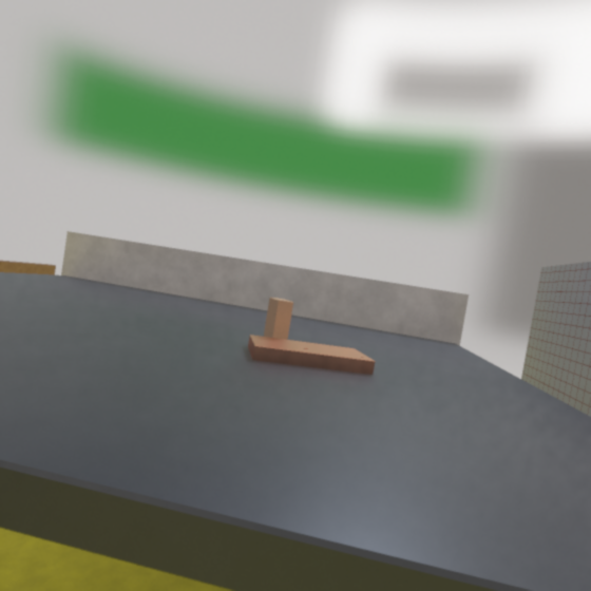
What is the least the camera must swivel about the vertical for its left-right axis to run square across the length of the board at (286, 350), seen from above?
79 deg
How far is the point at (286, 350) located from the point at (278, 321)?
9 cm
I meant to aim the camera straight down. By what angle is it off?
88 deg
